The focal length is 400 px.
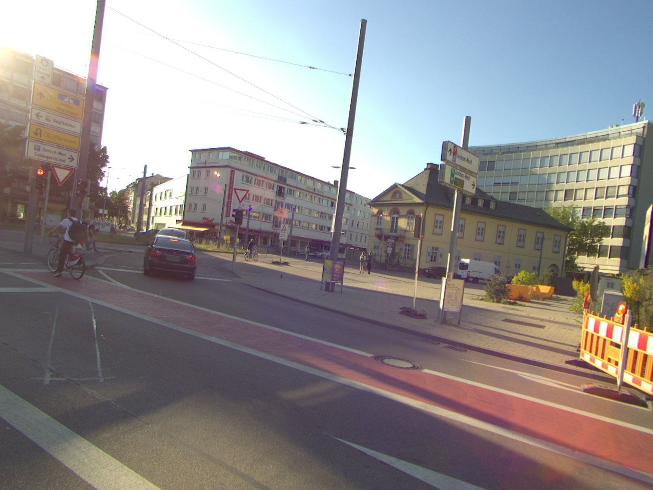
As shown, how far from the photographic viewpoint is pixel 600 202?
70.7 metres

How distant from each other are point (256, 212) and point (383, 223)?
25.7m

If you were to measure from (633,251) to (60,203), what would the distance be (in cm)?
8617

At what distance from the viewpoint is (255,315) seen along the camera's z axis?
9.08 metres

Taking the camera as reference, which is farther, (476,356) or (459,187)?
(459,187)

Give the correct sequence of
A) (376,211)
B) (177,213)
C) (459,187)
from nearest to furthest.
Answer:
(459,187), (376,211), (177,213)

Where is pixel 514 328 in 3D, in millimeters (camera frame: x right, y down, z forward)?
(5680, 2440, 12345)

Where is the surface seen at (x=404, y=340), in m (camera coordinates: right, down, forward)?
(1.70, 2.01, 8.83)

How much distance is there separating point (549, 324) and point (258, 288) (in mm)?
10340

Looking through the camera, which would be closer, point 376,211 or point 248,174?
point 376,211

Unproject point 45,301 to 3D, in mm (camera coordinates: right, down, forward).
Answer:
(-5185, 1006, 7223)

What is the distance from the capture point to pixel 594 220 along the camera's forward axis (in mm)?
62382

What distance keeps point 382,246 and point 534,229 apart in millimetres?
22396

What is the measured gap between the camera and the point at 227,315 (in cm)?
864

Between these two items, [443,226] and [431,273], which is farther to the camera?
[443,226]

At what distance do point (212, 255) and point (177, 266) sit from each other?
761 inches

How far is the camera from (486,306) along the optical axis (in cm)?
1815

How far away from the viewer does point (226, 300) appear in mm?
10761

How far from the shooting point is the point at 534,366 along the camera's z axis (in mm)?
8222

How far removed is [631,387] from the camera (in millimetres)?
7449

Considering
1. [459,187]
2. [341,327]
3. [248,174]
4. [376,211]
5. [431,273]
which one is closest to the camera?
[341,327]

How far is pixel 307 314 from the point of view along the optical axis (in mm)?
10518

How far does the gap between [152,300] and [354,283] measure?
638 inches
